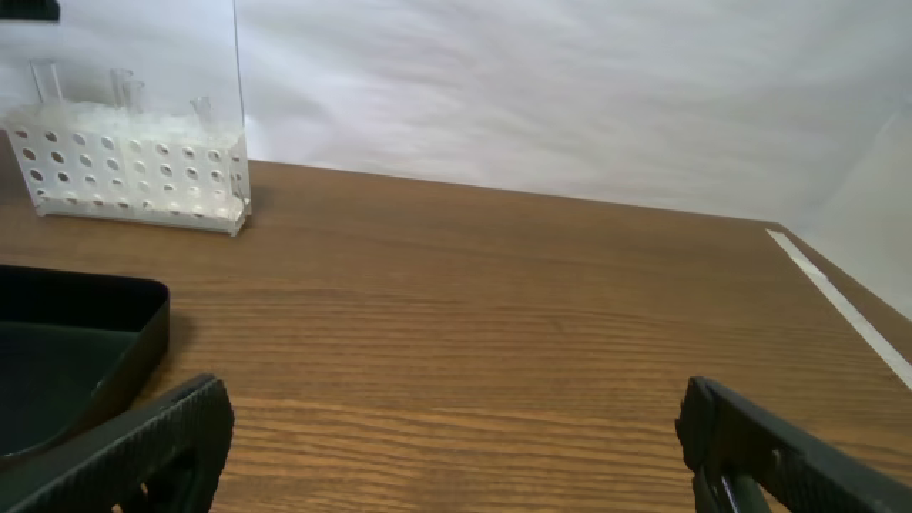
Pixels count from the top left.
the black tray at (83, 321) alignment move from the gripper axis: left 26.1 centimeters, down 11.6 centimeters
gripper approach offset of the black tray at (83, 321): 18.5 centimeters
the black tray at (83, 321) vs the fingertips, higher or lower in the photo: higher
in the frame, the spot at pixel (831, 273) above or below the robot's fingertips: above
